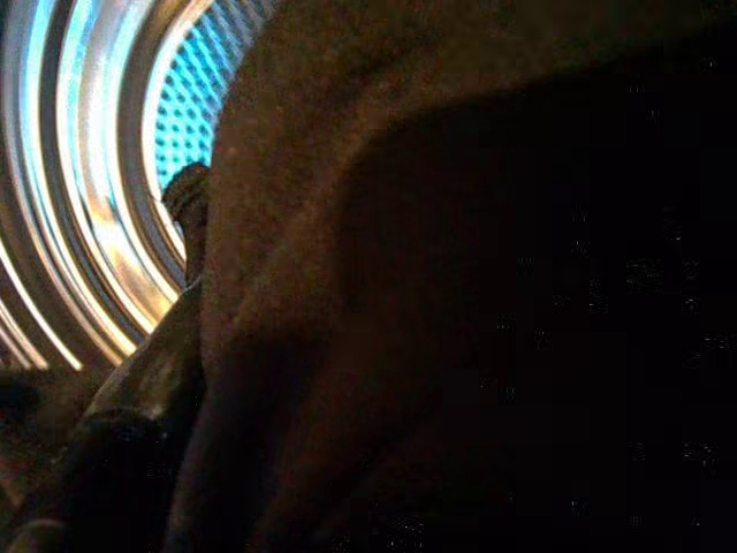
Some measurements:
Give me the depth of pixel <226, 353>.
6.1 cm.
How far off is pixel <293, 149> from pixel <335, 89>?
0.9 cm.
How far is pixel <243, 166> from me, looking through this camera?
6.4 cm.
In three-dimensional space, how far apart are pixel <141, 439> and pixel <173, 426>?
0.4 cm.
